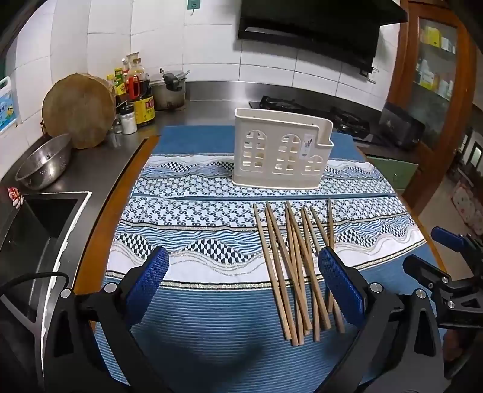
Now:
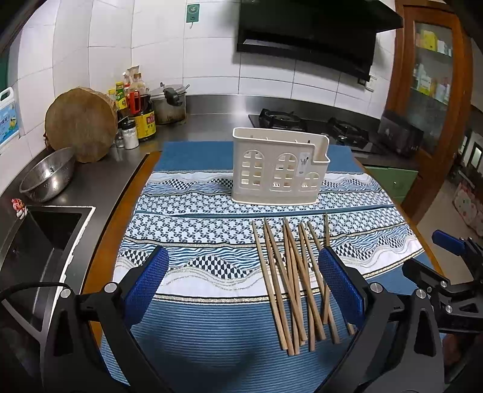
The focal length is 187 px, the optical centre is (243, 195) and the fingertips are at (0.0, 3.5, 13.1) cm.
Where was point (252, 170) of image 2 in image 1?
[254, 151]
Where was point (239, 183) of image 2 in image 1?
[241, 165]
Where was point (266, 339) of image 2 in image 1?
[269, 328]
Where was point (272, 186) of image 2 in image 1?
[274, 168]
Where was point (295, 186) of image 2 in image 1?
[298, 169]
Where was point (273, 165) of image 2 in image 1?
[276, 147]
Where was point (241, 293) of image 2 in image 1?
[242, 278]
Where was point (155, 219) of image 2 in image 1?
[153, 202]
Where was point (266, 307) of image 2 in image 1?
[268, 293]
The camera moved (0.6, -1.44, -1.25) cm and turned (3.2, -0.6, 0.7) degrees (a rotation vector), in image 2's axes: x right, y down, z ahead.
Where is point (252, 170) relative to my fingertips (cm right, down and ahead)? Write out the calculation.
In image 1: (254, 151)
Lens distortion: small
Without the rotation = (254, 151) rotated by (-3.2, 0.6, -0.7) degrees = (255, 162)
Parallax in y = 162 − 170 = -8 px, too small to triangulate
Estimated depth ≈ 34.5 cm
Right of the camera = (x − centre x) × depth ÷ focal length = (252 − 243) × 34.5 ÷ 187 = 1.7 cm
Down from the camera = (y − centre y) × depth ÷ focal length = (170 − 195) × 34.5 ÷ 187 = -4.6 cm
Offset = (right, down, depth) − fingertips = (1.7, -4.6, 34.5) − (0.0, 3.5, 13.1) = (1.7, -8.1, 21.4) cm
Between the fingers? no
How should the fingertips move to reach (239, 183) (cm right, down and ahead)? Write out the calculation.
In image 1: (241, 165)
Lens distortion: small
Without the rotation = (241, 165) rotated by (-3.2, 0.6, -0.7) degrees = (243, 176)
Parallax in y = 176 − 183 = -7 px, too small to triangulate
Estimated depth ≈ 36.7 cm
Right of the camera = (x − centre x) × depth ÷ focal length = (239 − 243) × 36.7 ÷ 187 = -0.8 cm
Down from the camera = (y − centre y) × depth ÷ focal length = (183 − 195) × 36.7 ÷ 187 = -2.4 cm
Offset = (right, down, depth) − fingertips = (-0.8, -2.4, 36.7) − (0.0, 3.5, 13.1) = (-0.8, -5.9, 23.6) cm
Between the fingers? no
